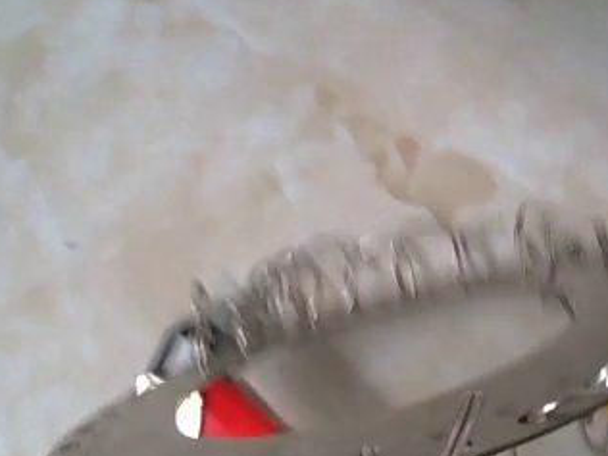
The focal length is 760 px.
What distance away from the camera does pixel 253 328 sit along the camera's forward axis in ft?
0.775

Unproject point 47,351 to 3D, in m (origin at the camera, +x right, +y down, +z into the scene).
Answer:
(-0.084, 0.041, 0.256)

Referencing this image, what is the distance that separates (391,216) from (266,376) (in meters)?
0.064

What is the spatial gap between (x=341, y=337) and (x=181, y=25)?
0.482 feet

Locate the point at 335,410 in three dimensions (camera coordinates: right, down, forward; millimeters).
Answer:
(9, 53, 218)

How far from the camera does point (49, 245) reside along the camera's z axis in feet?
0.903

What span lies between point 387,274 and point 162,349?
0.244 feet

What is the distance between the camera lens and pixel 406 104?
26.0cm

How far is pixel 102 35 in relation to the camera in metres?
0.315

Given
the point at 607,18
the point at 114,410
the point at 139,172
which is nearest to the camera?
the point at 114,410

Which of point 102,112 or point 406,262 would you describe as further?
point 102,112

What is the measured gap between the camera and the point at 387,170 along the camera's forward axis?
25.1 cm

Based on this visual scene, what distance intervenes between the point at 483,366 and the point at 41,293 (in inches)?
5.97

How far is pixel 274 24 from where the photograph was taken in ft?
0.963

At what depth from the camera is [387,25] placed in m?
0.278

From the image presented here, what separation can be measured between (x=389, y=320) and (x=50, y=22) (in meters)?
0.196

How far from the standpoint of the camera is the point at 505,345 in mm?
213

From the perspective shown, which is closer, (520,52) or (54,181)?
(520,52)

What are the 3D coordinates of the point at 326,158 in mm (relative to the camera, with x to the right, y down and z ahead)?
(8, -23, 260)

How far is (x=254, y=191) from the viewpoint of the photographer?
0.858 ft

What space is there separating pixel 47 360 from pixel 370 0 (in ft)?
0.557

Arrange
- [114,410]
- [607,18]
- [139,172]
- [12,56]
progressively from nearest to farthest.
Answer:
[114,410], [607,18], [139,172], [12,56]

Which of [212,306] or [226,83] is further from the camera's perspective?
[226,83]
